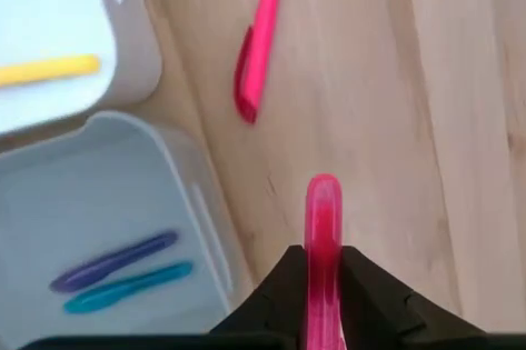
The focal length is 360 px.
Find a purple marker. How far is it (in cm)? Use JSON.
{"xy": [115, 259], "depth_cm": 23.4}
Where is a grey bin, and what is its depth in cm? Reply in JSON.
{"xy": [200, 211], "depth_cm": 16.3}
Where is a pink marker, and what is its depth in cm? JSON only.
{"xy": [321, 267], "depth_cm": 9.9}
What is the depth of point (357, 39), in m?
0.211
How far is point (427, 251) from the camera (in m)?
0.247
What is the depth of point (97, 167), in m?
0.220
